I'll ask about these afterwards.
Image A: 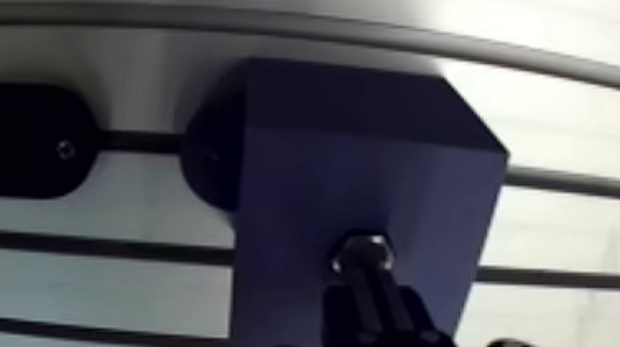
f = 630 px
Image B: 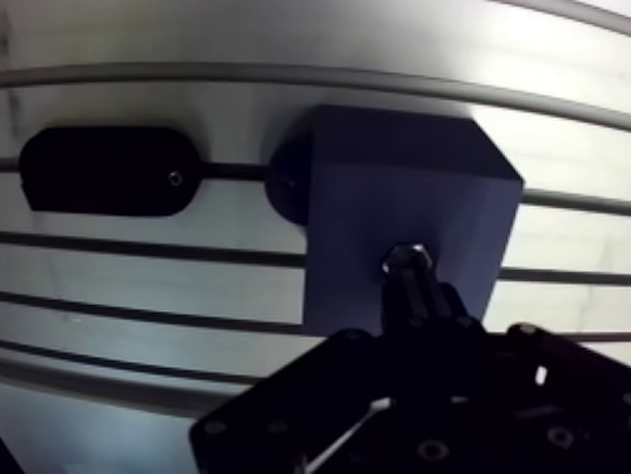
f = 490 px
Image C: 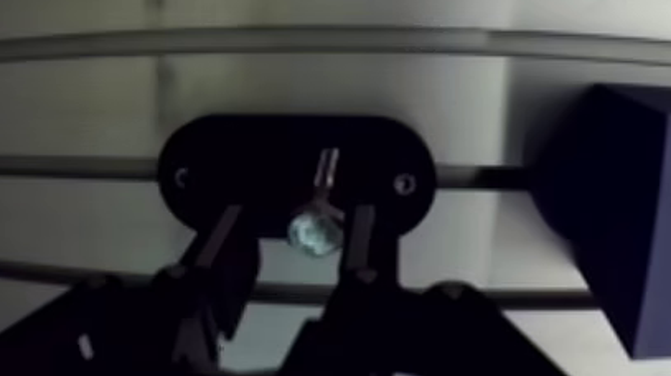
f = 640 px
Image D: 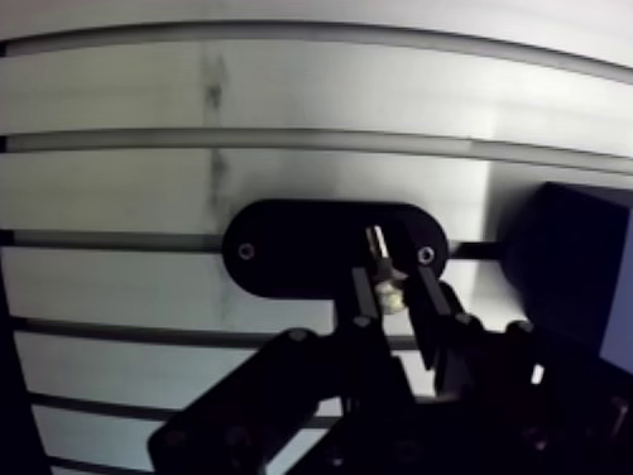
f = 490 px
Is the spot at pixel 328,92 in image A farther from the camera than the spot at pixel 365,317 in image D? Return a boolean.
true
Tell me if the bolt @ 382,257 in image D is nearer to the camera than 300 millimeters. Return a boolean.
true
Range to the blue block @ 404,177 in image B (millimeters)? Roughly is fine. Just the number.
158
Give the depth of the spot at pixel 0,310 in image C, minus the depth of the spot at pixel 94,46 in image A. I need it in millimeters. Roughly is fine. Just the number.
57
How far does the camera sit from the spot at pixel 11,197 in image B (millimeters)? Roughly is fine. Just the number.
245
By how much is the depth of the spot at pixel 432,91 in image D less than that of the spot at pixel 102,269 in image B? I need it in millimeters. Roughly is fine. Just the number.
57
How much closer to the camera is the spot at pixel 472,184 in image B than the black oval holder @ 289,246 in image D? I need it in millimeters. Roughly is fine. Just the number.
56
